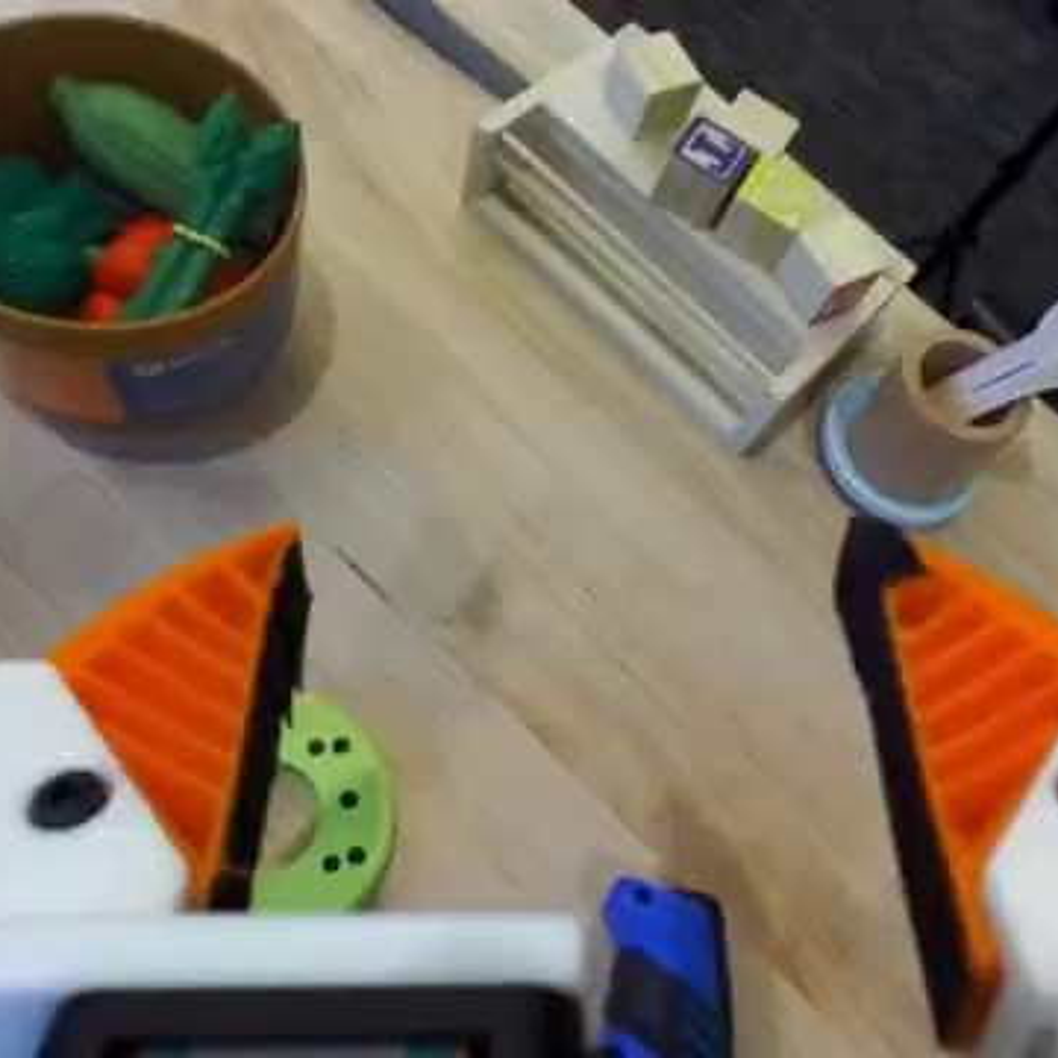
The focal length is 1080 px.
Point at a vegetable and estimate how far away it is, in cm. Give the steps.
Pixel: (127, 130)
Edge pixels: (102, 171), (151, 97)
Apparent size = √((151 − 102)² + (171 − 97)²) = 89 px
Real size ≈ 3.3 cm
Depth = focal length × real size / apparent size = 1080 × 3.3 / 89 = 40.0 cm
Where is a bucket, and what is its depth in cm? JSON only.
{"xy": [121, 377], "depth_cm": 37.2}
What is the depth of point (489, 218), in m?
0.511
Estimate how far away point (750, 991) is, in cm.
39.9
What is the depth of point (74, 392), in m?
0.382
